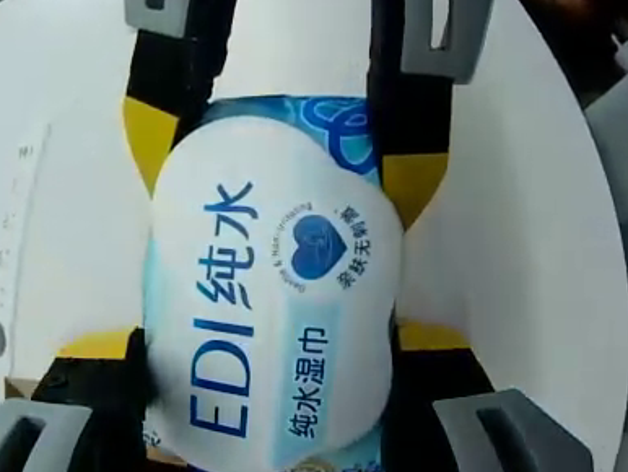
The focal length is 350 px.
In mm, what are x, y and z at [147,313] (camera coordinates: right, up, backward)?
(-49, -25, -95)

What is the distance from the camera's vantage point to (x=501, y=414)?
61 mm

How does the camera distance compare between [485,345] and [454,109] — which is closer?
[485,345]

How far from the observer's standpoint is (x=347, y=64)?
0.911 ft

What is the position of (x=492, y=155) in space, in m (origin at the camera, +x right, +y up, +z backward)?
(0.148, 0.058, -0.251)

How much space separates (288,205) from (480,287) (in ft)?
0.635

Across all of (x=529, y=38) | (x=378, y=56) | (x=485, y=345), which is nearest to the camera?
(x=378, y=56)

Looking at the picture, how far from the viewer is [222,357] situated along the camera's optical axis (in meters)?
0.088

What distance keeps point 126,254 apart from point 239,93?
16.8 centimetres

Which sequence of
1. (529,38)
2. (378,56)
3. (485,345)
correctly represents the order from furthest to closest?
(529,38) > (485,345) > (378,56)

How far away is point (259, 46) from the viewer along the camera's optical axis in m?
0.289

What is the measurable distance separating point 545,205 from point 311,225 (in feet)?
0.802

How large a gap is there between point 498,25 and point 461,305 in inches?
11.41

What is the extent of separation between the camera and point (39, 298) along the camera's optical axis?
9.25 inches

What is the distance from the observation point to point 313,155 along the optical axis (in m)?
0.094

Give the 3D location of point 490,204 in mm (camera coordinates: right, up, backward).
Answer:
(137, 19, -242)

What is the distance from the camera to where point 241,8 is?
30.5 centimetres

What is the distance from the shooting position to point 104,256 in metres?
0.244

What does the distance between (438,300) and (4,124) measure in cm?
51.4

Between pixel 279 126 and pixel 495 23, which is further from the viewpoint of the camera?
pixel 495 23

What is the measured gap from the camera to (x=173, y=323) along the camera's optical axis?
9.1cm
